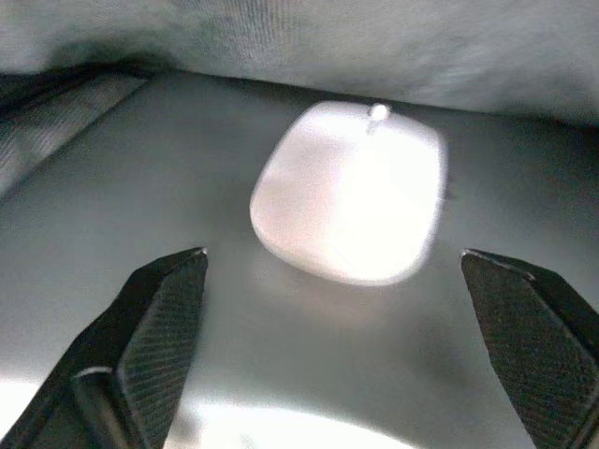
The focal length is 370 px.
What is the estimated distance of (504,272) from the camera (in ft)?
0.27

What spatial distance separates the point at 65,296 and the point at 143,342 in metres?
0.05

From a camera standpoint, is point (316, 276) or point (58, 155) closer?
point (316, 276)

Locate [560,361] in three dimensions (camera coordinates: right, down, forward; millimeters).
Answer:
(45, 24, 63)

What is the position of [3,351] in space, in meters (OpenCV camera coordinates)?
(-0.074, 0.032, 0.091)

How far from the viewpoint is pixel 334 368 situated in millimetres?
93

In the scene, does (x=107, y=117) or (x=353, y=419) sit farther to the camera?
(x=107, y=117)

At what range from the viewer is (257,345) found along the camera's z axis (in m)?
0.10

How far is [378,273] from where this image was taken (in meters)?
0.10

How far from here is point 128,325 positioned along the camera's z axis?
0.06 metres

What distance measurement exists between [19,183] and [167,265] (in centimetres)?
10.3

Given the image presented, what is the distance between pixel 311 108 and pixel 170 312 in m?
0.12

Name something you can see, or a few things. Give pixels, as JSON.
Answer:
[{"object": "mouse", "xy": [350, 193]}, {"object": "laptop", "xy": [112, 196]}]

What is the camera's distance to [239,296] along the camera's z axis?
0.339ft

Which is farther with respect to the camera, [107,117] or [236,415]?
[107,117]

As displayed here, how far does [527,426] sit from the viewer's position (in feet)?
0.24

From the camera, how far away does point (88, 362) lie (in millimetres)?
57
